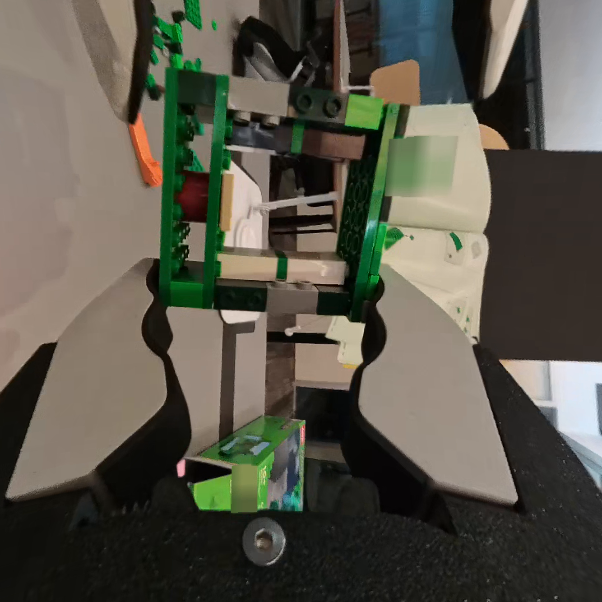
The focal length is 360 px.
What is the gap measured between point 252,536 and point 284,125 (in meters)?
0.096

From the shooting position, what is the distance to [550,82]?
3.656 metres

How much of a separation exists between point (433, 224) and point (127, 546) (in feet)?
1.656

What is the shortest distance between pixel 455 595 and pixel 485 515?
1.6cm

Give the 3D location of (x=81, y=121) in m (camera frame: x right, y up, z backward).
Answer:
(-0.157, 0.129, -0.240)

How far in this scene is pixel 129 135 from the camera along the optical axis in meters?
0.291

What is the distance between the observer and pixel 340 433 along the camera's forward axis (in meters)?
3.938

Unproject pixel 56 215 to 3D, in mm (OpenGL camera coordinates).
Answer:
(-161, 57, -222)

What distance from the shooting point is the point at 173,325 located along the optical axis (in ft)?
1.191

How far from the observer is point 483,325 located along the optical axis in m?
0.500

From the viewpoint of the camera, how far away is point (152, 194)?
324 mm

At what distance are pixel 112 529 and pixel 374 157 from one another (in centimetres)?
10.3

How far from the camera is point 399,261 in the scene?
1.496ft

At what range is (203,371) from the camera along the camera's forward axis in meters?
0.428

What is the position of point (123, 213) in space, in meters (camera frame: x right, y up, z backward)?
(-0.148, 0.074, -0.287)

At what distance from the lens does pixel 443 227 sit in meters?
0.497
